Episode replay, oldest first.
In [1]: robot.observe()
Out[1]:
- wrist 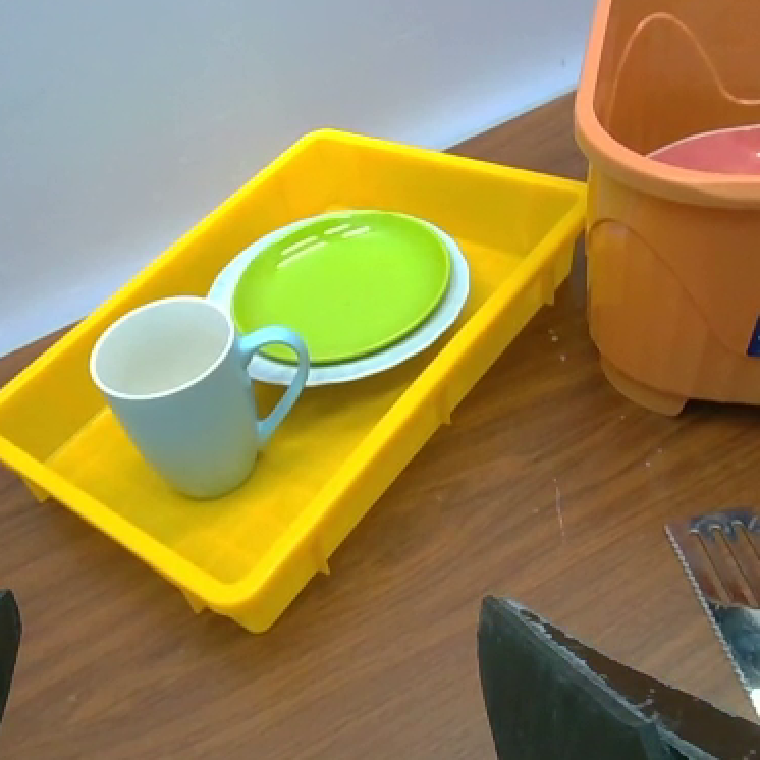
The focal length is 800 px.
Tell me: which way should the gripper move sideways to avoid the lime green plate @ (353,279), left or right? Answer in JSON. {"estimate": "left"}
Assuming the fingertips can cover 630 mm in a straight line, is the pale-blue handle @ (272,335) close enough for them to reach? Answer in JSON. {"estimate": true}
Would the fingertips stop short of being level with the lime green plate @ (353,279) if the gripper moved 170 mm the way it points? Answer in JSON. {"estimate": true}
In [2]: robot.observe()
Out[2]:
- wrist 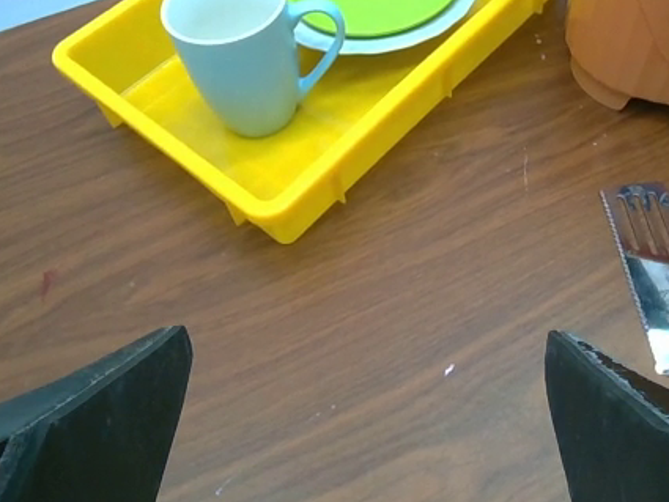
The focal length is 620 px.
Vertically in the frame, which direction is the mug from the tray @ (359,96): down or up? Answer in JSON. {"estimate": "up"}
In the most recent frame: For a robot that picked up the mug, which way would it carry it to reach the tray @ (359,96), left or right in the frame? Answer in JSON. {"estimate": "right"}
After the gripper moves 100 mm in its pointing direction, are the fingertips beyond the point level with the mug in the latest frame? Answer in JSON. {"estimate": false}
